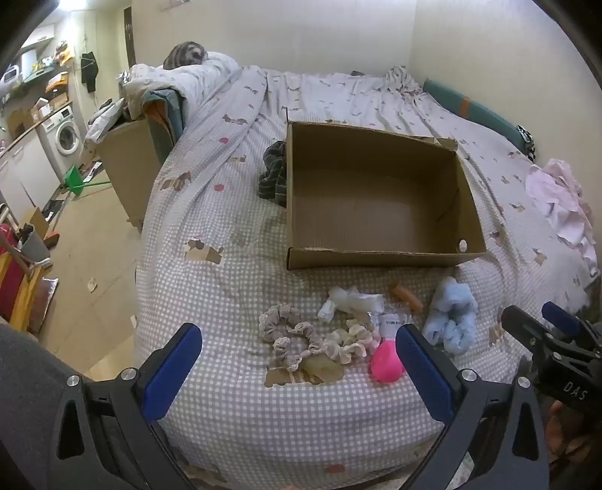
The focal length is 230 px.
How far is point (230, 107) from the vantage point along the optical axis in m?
0.585

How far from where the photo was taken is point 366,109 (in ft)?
2.765

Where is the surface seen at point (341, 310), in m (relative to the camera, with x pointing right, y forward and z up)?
(0.050, 0.261, -0.062)

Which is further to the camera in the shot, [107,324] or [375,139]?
[107,324]

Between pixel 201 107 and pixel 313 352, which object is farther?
pixel 201 107

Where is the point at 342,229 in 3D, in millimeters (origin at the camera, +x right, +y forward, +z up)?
(66, 345, 41)

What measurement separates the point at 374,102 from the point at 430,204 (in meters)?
0.910

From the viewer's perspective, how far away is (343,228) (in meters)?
0.346

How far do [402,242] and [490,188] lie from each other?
44.9 centimetres

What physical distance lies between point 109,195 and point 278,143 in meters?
1.528

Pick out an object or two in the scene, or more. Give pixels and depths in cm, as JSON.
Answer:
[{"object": "checked bedspread", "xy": [233, 406], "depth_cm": 18.7}, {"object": "dark striped garment", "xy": [273, 173], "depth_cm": 38.7}, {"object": "cardboard box", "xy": [376, 256], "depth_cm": 24.7}, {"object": "scrunchies", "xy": [301, 337], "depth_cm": 25.4}]

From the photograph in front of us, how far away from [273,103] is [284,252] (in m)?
0.744

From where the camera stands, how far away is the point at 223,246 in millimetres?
326

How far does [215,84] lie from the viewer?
65.6 cm

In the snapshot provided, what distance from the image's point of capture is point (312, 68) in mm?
1290

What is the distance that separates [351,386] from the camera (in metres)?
0.208

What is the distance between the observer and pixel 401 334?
0.100m

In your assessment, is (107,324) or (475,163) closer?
(475,163)
